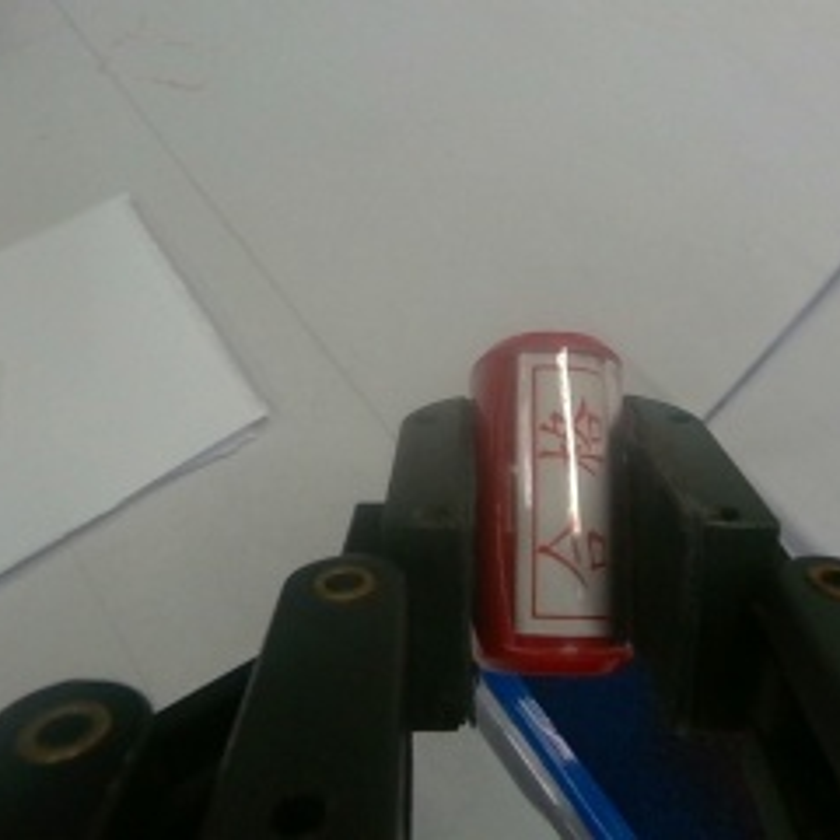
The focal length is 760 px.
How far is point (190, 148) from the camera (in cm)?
27.9
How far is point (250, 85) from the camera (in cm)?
29.5
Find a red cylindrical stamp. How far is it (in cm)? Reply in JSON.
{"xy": [547, 393], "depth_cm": 9.6}
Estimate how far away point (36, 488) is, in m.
0.215
